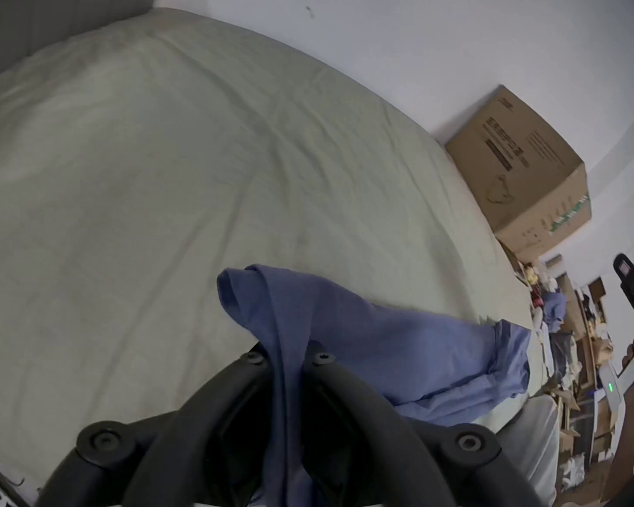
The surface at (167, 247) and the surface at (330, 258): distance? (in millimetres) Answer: ~168 mm.
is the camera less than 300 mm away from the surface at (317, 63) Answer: No.
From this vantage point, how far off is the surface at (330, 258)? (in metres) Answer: ~0.273 m.
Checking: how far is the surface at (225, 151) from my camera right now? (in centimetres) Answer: ~26.5 cm.
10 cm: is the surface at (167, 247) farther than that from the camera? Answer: Yes.
